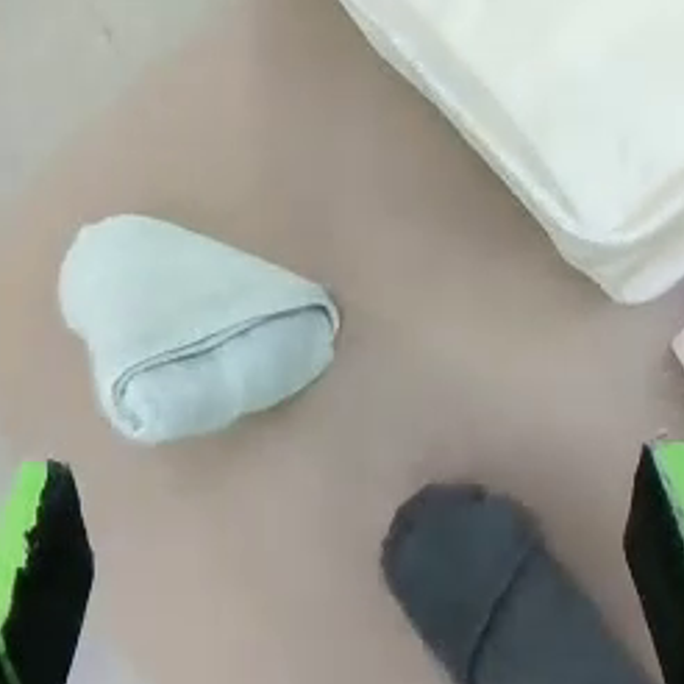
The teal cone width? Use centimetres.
12.3 centimeters

